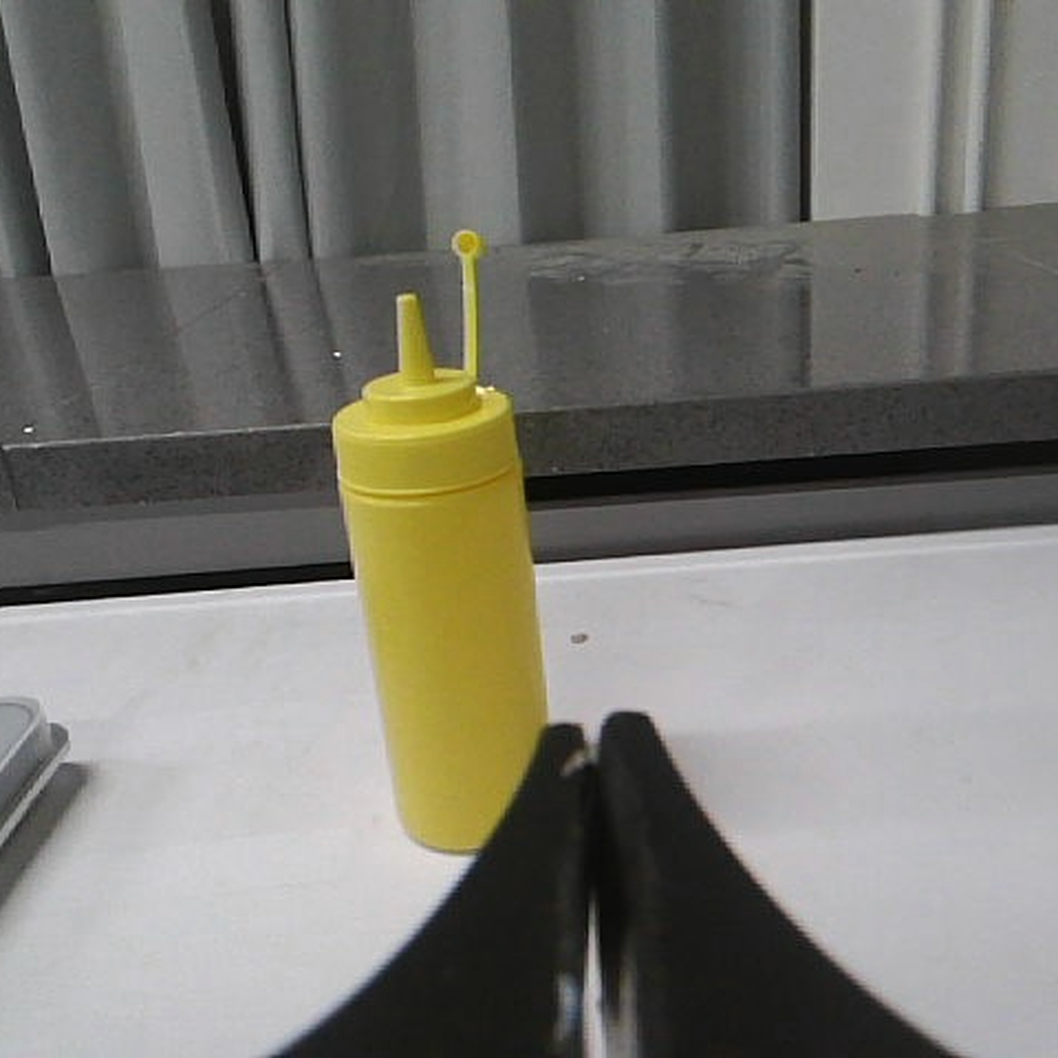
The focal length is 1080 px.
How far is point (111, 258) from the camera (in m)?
1.170
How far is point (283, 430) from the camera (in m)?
0.583
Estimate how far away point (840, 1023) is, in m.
0.064
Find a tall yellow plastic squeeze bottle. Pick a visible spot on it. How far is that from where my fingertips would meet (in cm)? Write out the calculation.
Where the fingertips would meet: at (616, 799), depth ≈ 11.7 cm
Tall yellow plastic squeeze bottle: at (428, 446), depth ≈ 33.2 cm
Ahead = object depth - fingertip depth = 33.2 - 11.7 = 21.5 cm
Right of the fingertips ≈ -5.7 cm
Down from the fingertips ≈ -5.0 cm
Total distance = sqrt(ahead^2 + right^2 + down^2) = sqrt(21.5^2 + (-5.7)^2 + (-5.0)^2) = 22.8 cm
